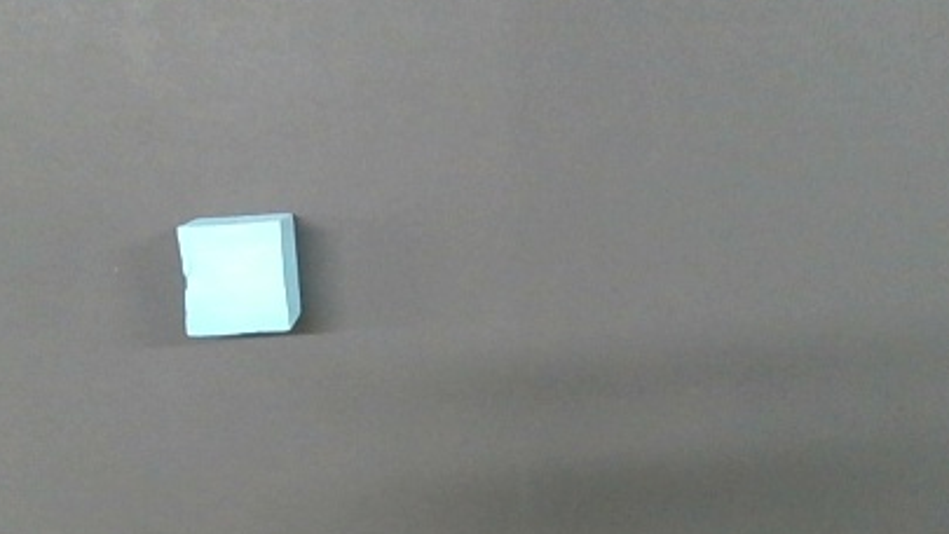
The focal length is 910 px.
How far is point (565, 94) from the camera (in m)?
0.535
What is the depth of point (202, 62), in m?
0.531
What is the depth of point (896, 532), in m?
0.601
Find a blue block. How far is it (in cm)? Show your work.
Pixel: (235, 258)
Edges: (235, 216), (244, 332)
Size in the image = √((244 − 235)² + (332 − 216)²) = 116 px
True size ≈ 6.4 cm
Distance = focal length × true size / size in the image = 910 × 6.4 / 116 = 50.2 cm
